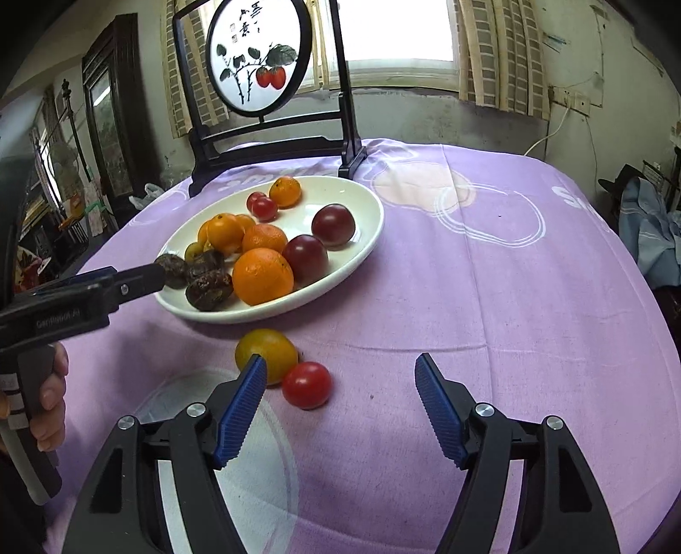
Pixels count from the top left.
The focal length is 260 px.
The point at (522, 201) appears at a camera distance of 28.4 centimeters.
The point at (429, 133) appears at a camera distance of 85.8 centimeters.
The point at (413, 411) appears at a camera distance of 14.3 centimeters.
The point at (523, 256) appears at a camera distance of 21.7 centimeters.
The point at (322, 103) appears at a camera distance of 87.1 centimeters.
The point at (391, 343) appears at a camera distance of 18.0 centimeters.
